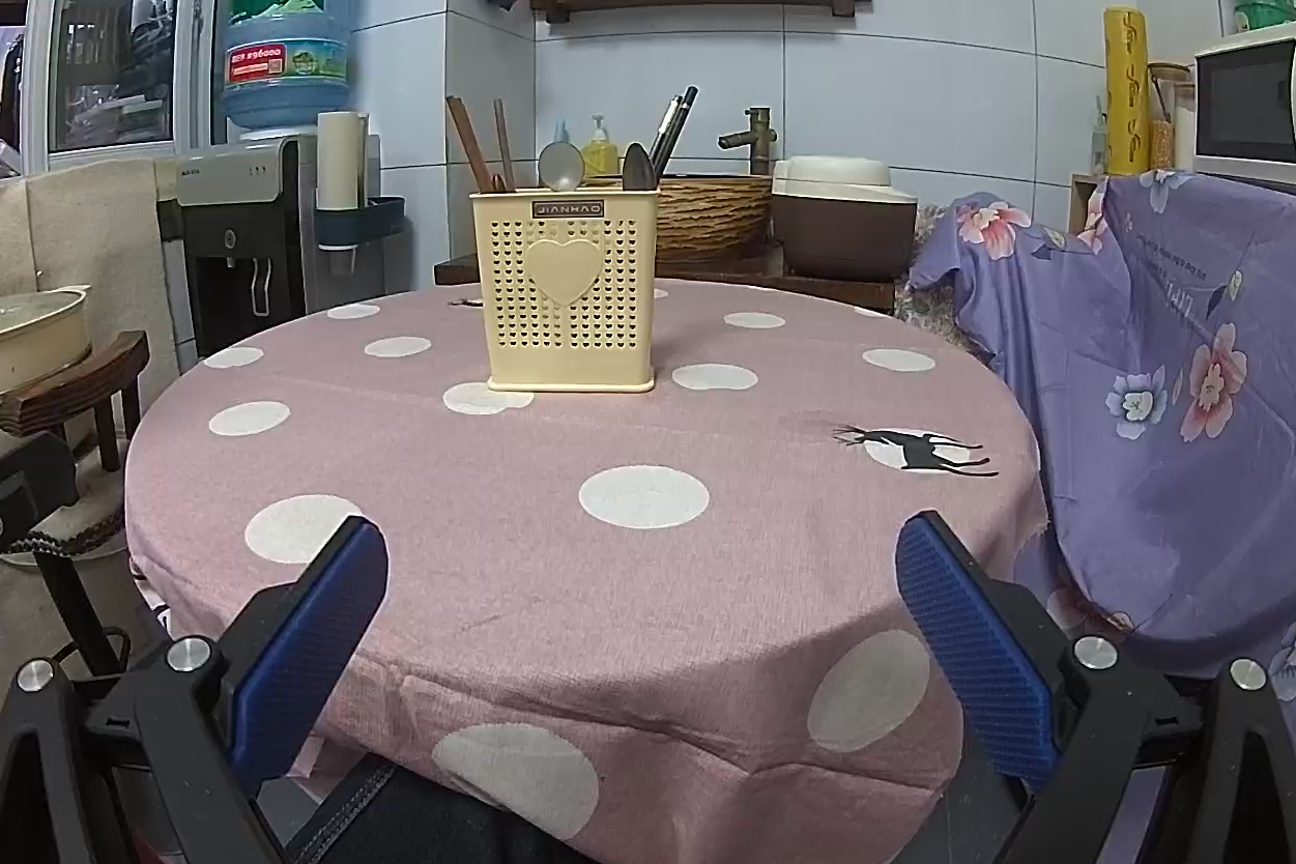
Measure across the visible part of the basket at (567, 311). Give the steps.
True span ≈ 12.9 cm
Edge pixels: (483, 289), (652, 291)
Span in pixels = sqrt((652 - 483)^2 + (291 - 289)^2) = 169 px
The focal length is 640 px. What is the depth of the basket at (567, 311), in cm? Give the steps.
Distance from the camera = focal length * true span / span in pixels = 640 * 12.9 / 169 = 48.9 cm
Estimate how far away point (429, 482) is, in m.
0.353
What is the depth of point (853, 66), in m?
1.263
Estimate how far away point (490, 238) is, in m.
0.466
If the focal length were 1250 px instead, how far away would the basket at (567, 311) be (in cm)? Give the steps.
Distance from the camera = focal length * true span / span in pixels = 1250 * 12.9 / 169 = 95.4 cm
